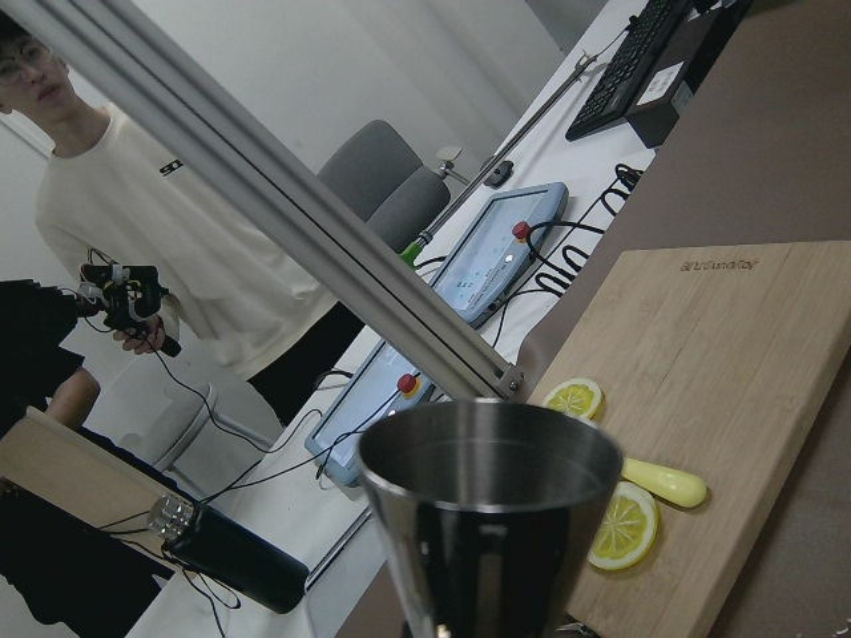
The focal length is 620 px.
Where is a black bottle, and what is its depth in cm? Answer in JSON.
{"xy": [217, 548], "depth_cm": 77.5}
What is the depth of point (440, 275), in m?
1.149
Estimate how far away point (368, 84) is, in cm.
263.6
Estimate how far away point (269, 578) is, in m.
0.812
